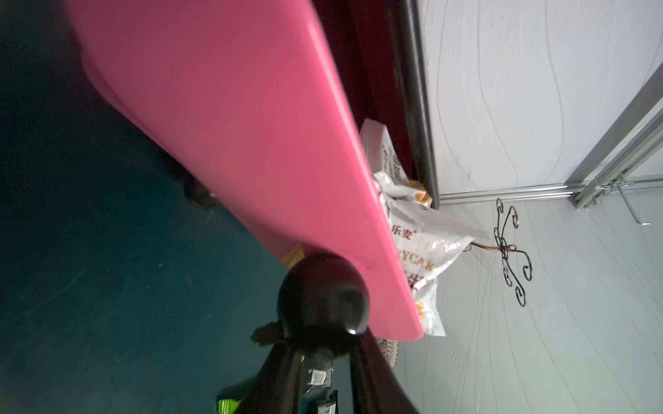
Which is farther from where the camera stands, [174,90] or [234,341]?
[234,341]

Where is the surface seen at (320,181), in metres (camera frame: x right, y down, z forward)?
(-0.002, -0.006, 0.071)

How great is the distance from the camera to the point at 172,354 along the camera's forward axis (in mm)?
168

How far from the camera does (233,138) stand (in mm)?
61

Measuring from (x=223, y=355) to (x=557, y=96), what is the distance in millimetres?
682

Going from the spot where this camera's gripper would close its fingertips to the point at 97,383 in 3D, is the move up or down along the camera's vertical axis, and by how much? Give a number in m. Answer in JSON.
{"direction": "down", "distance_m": 0.047}

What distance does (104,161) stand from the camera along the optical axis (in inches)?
5.59

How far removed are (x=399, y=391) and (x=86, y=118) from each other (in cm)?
20.1

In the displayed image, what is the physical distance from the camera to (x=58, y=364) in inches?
4.69

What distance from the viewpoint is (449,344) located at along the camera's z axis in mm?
676

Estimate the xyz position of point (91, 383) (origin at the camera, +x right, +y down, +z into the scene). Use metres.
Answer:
(-0.133, 0.096, 0.130)

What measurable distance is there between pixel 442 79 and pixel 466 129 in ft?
0.550

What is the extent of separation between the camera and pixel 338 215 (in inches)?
3.19

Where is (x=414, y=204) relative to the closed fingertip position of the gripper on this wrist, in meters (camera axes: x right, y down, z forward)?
(0.050, -0.049, 0.039)

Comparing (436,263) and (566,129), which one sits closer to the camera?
(436,263)

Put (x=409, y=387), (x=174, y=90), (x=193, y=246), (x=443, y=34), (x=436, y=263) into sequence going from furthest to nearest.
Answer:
(x=409, y=387), (x=443, y=34), (x=193, y=246), (x=436, y=263), (x=174, y=90)

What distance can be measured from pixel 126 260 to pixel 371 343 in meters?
0.161

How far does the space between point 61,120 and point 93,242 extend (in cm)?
6.6

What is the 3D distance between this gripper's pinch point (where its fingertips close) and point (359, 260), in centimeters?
3.0

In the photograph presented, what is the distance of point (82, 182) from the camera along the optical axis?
133mm

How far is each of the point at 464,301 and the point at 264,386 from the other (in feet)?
2.653

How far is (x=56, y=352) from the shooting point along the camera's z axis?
11.9 centimetres

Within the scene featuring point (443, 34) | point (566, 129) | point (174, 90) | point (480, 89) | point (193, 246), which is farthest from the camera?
point (566, 129)

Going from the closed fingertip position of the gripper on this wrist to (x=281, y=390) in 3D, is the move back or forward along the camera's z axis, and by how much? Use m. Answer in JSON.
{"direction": "back", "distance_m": 0.033}

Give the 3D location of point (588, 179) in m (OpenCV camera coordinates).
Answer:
(0.733, -0.058, 0.651)

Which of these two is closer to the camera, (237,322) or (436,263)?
(436,263)

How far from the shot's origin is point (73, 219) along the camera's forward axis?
0.128 metres
